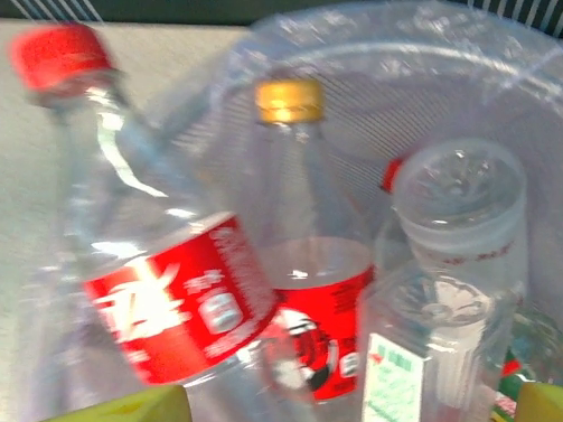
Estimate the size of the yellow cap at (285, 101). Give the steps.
True span ≈ 3.0 cm
Edge pixels: (256, 101), (322, 101)
Span in the image = 322 - 256 = 66 px
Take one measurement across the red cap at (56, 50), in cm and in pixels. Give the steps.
True span ≈ 1.8 cm
Edge pixels: (49, 26), (66, 78)
Span in the image = √((66 - 49)² + (78 - 26)²) = 55 px
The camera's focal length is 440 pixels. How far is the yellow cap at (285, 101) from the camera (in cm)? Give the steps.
Distance from the camera = focal length × true span / span in the image = 440 × 3.0 / 66 = 20.0 cm
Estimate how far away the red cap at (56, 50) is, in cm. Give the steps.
Distance from the camera = focal length × true span / span in the image = 440 × 1.8 / 55 = 14.4 cm
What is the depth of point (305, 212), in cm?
21.1
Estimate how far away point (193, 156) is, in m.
0.201
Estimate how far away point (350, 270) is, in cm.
21.3
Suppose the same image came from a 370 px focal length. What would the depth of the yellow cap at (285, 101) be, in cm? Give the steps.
Distance from the camera = focal length × true span / span in the image = 370 × 3.0 / 66 = 16.8 cm
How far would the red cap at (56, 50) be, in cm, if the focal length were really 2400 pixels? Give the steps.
Distance from the camera = focal length × true span / span in the image = 2400 × 1.8 / 55 = 78.5 cm
